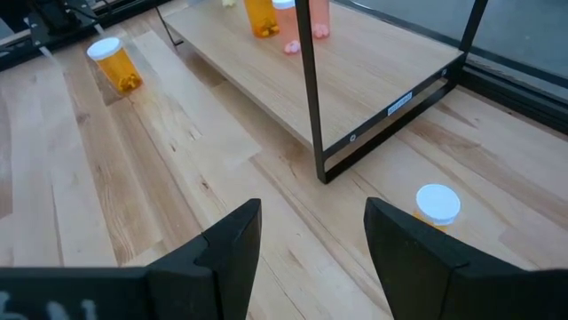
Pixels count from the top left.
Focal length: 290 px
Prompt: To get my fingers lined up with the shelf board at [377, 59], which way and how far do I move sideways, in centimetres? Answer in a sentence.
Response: Centering the tool tip on the shelf board at [377, 59] calls for a sideways translation of 8.7 centimetres to the right.

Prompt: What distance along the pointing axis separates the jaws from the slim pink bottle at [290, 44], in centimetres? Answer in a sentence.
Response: The fingertips would come level with the slim pink bottle at [290, 44] after a forward move of 27.4 centimetres.

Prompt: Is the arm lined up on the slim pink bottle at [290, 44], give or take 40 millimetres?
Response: Nope

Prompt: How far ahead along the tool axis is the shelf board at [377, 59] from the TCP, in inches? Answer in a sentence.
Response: The approach-axis offset between the TCP and the shelf board at [377, 59] is 9.4 inches.

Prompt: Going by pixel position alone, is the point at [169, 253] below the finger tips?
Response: Yep.

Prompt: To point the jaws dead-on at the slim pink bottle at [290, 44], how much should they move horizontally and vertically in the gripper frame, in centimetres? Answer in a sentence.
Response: It's 0.8 centimetres to the left and 6.5 centimetres up in the gripper's frame.

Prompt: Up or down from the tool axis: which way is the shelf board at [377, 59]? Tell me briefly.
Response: It's up in the gripper's frame.

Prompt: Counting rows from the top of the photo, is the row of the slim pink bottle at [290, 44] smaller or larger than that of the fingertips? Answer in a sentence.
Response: The row number is smaller for the slim pink bottle at [290, 44].

